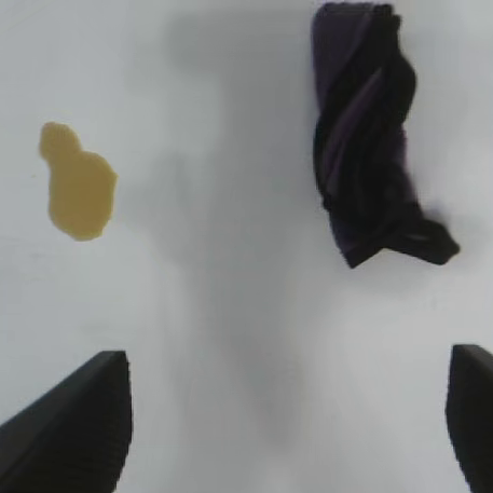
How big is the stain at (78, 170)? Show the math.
True size ≈ 6.7 cm
Opposite edges: (73, 131), (89, 239)
Size in pixels = √((89 − 73)² + (239 − 131)²) = 109 px
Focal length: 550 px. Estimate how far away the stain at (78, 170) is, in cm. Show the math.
Depth = focal length × true size / size in pixels = 550 × 6.7 / 109 = 33.8 cm
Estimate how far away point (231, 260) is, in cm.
30.5
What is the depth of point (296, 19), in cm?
28.0
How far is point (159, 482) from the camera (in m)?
0.33
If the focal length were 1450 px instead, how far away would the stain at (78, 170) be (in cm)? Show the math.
Depth = focal length × true size / size in pixels = 1450 × 6.7 / 109 = 89.1 cm
